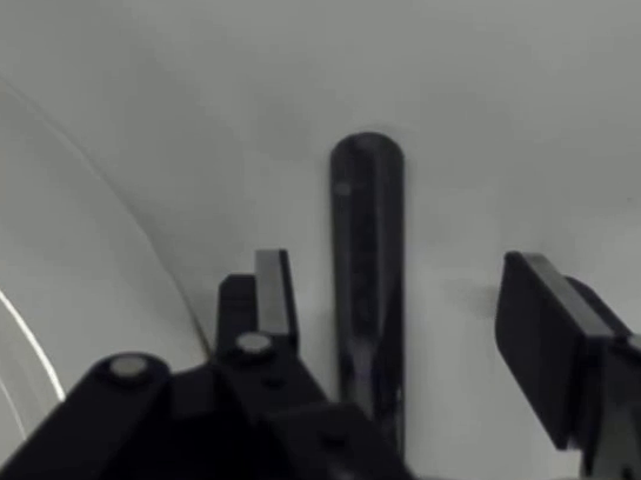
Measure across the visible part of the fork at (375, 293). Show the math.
Physical size ≈ 1.5 cm
Endpoints: (333, 293), (405, 293)
Size in the image = 405 - 333 = 72 px
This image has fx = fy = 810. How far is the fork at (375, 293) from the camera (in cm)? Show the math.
Depth = focal length * physical size / size in the image = 810 * 1.5 / 72 = 16.9 cm
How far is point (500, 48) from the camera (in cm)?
17.1
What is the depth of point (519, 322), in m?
0.154
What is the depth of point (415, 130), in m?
0.173
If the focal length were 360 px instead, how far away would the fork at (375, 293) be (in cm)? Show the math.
Depth = focal length * physical size / size in the image = 360 * 1.5 / 72 = 7.5 cm
